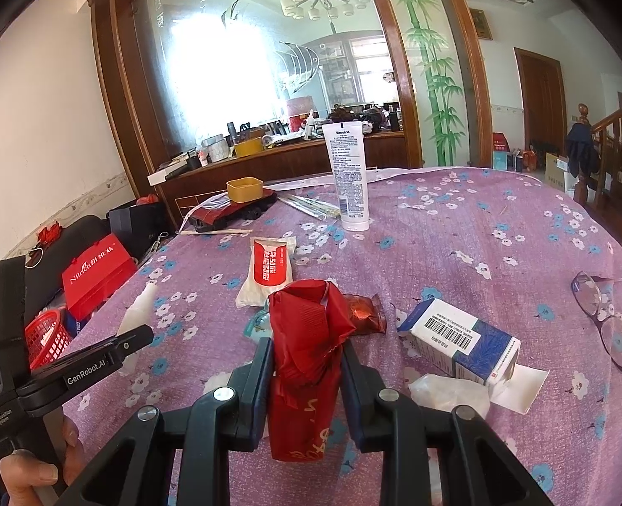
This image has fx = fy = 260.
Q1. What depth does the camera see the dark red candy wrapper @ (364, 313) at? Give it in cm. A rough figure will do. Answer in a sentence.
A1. The depth of the dark red candy wrapper @ (364, 313) is 21 cm.

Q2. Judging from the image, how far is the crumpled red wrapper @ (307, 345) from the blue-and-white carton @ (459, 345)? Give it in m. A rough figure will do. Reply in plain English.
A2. Straight-line distance, the crumpled red wrapper @ (307, 345) to the blue-and-white carton @ (459, 345): 0.11 m.

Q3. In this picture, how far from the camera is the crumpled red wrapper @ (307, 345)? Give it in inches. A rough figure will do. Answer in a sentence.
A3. The crumpled red wrapper @ (307, 345) is at a depth of 4 in.

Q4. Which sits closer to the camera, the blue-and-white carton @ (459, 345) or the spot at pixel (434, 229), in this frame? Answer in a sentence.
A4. In the comparison between the blue-and-white carton @ (459, 345) and the spot at pixel (434, 229), the closer to the camera is the blue-and-white carton @ (459, 345).

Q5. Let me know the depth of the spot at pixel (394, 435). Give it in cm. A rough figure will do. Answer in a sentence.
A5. The camera sees the spot at pixel (394, 435) at a depth of 6 cm.

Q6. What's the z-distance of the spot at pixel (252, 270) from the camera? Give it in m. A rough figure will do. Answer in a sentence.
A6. The camera sees the spot at pixel (252, 270) at a depth of 0.28 m.

